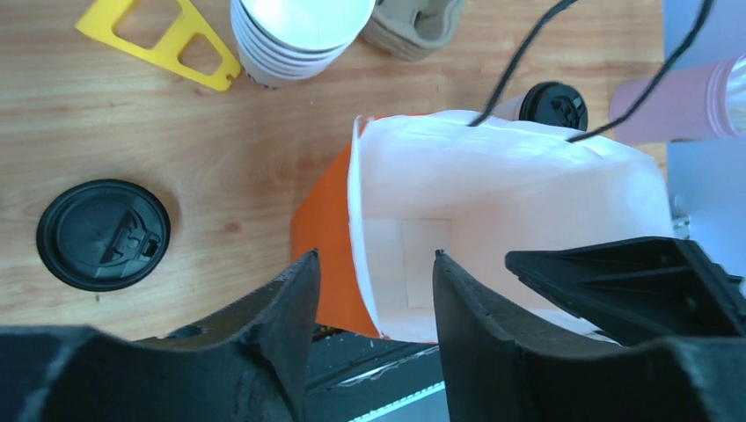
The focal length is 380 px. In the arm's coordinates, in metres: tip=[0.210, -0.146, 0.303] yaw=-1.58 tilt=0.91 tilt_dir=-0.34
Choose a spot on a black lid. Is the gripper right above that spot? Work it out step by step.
Black lid: at (105, 224)
Where the gripper would land: (272, 216)
Error right in the picture ≈ -0.145 m
Error up in the picture ≈ -0.003 m
Picture right, in the arm's axes = (cos(yaw), sin(yaw)) = (cos(-1.58), sin(-1.58)) = (-0.009, -1.000)
Picture up, in the arm's axes = (-sin(yaw), cos(yaw)) = (1.000, -0.009)
Move = error right × picture right + error up × picture up = -0.145 × (-0.009, -1.000) + (-0.003) × (1.000, -0.009) = (-0.002, 0.145) m
New position = tip + move = (0.210, -0.146) + (-0.002, 0.145) = (0.208, -0.001) m
Distance to move = √((-0.002)² + 0.145²) = 0.145 m
Lined up (within 0.02 m)? 0.145 ≥ 0.02, so no
